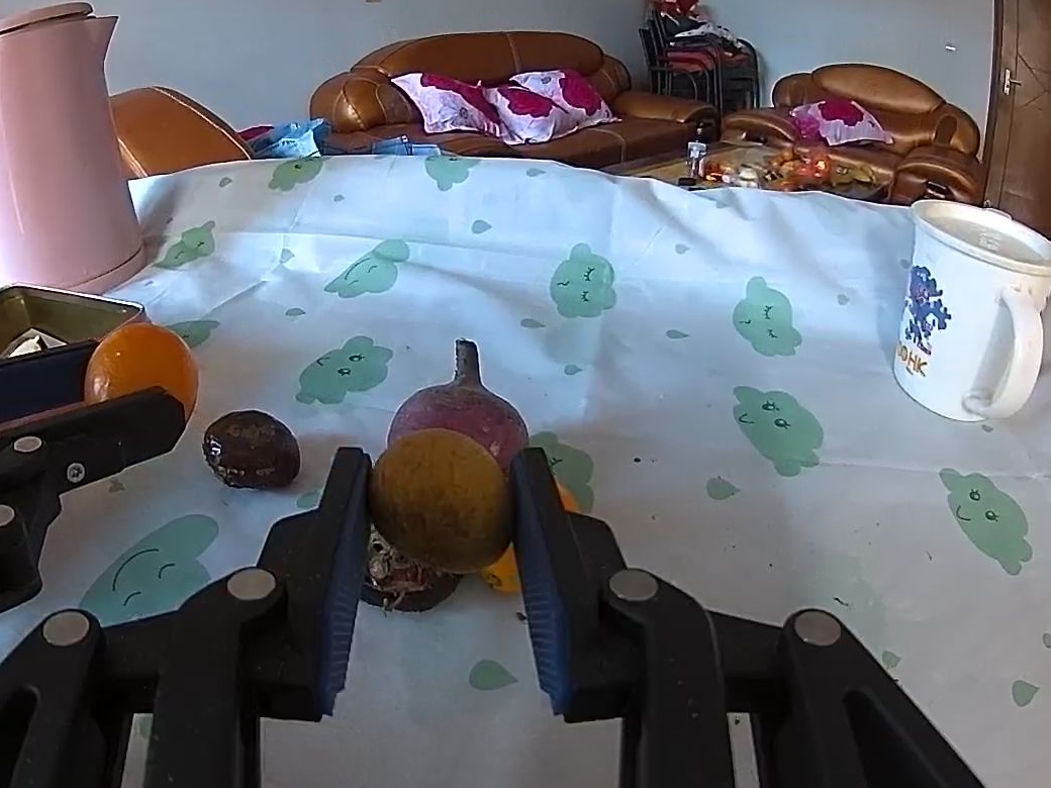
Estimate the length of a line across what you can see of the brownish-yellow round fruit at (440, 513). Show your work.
True size ≈ 2.6 cm
Edges: (440, 428), (440, 568)
Apparent size = 568 − 428 = 140 px
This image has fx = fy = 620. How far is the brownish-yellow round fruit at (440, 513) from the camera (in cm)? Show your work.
Distance from the camera = focal length × true size ÷ apparent size = 620 × 2.6 ÷ 140 = 11.5 cm
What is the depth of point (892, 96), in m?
2.686
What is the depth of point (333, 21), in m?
2.702
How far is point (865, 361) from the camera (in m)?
0.298
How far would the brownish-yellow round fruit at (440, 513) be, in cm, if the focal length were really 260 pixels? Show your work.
Distance from the camera = focal length × true size ÷ apparent size = 260 × 2.6 ÷ 140 = 4.8 cm
